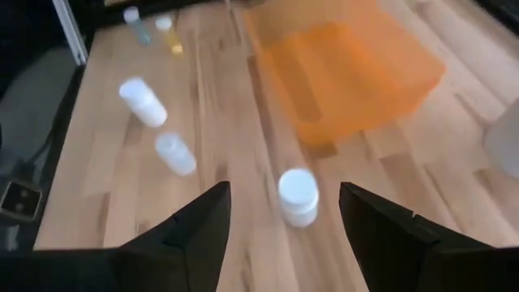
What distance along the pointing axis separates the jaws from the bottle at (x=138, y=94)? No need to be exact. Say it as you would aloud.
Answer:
twenty-six centimetres
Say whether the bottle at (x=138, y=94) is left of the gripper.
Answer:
yes
